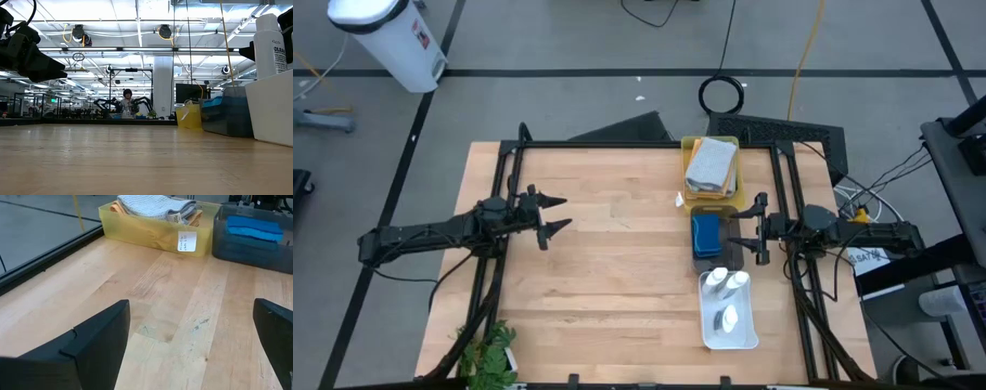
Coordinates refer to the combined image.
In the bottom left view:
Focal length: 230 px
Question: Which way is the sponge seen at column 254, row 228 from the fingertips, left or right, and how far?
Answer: right: 15.2 cm

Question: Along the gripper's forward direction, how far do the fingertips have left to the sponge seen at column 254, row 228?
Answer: 33.9 cm

